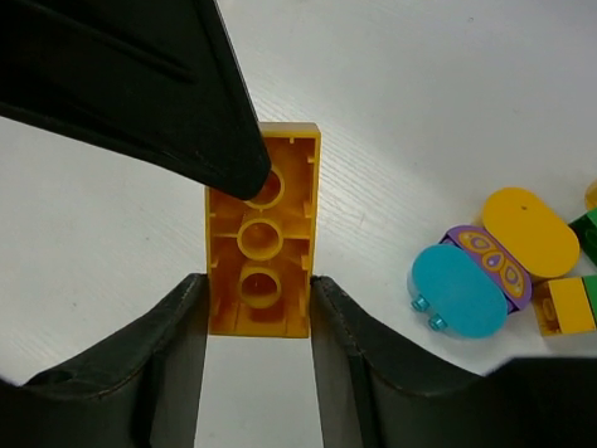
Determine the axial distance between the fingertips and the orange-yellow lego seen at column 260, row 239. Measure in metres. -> Looks like 0.007 m.
